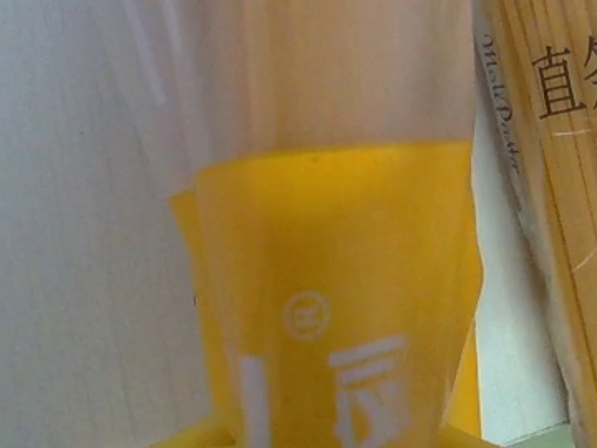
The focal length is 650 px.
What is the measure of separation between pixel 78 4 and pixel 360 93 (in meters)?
0.09

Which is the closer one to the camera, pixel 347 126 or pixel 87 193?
pixel 347 126

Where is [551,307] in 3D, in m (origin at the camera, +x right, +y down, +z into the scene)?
(0.051, 0.017, 0.130)

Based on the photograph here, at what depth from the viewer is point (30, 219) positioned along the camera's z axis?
0.398 feet

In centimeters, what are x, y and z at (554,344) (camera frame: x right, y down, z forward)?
(5.3, 2.5, 13.3)

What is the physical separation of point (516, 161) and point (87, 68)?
8.8 centimetres

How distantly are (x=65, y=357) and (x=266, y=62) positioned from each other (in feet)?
0.26

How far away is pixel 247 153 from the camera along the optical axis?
6.2 centimetres

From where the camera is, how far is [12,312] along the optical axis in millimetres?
119

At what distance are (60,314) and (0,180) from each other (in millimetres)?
27

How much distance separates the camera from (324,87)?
0.06m

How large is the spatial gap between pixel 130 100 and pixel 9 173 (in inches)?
1.01

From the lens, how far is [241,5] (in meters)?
0.06

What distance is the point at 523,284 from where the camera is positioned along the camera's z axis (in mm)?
139

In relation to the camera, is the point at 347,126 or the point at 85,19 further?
the point at 85,19

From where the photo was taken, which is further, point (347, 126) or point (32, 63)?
point (32, 63)

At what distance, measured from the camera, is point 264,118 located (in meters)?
0.06

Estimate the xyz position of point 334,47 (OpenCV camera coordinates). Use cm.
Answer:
(0.4, -1.7, 6.3)

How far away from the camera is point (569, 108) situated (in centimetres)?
12.6

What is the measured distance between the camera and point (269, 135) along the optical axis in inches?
2.46
